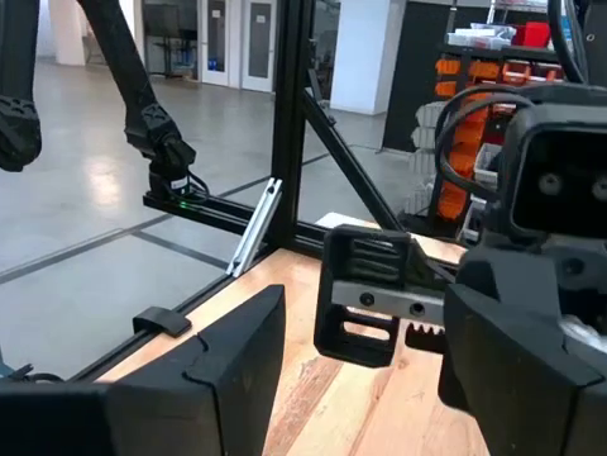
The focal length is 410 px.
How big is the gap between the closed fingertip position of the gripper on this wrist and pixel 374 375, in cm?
35.8

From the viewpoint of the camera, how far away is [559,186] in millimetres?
136

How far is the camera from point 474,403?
8.7 cm

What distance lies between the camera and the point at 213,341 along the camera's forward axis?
0.073 metres

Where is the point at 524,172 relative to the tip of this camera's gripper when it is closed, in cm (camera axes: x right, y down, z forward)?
(5.9, -3.8, 2.7)

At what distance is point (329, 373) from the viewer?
1.408 ft

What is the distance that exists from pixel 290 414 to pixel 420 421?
0.126m

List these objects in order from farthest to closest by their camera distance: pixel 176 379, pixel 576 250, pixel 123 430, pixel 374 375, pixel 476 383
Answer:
pixel 374 375
pixel 576 250
pixel 476 383
pixel 176 379
pixel 123 430

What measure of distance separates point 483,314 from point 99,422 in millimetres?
72

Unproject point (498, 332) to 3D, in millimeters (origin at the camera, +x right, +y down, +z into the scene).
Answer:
(38, 20, 76)

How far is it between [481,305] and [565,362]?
2.6cm

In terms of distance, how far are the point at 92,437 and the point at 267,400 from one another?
0.053 meters

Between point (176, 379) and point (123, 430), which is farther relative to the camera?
point (176, 379)

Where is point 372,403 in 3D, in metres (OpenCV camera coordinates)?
(0.069, 0.173, 0.400)

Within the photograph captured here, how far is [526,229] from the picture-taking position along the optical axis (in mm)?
142

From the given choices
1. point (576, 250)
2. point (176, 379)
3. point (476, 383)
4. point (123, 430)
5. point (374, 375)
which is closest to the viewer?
point (123, 430)

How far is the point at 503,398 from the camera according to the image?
75mm

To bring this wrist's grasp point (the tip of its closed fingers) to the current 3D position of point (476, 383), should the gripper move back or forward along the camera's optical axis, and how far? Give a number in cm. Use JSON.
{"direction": "back", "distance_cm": 2.3}

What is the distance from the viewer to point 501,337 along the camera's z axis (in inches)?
2.96

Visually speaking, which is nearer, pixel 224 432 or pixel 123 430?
pixel 123 430

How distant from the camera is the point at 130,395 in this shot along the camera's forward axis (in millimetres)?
39

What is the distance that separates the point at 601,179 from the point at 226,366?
0.136 m

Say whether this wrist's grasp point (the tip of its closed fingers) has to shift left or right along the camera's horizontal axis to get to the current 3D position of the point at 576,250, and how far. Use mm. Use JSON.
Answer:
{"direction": "right", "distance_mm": 77}

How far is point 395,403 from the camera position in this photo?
1.324 ft

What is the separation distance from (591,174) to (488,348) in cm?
8.9

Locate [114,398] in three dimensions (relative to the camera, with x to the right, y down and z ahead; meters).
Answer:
(-0.016, 0.015, 0.036)

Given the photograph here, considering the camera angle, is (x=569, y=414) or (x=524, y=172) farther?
(x=524, y=172)
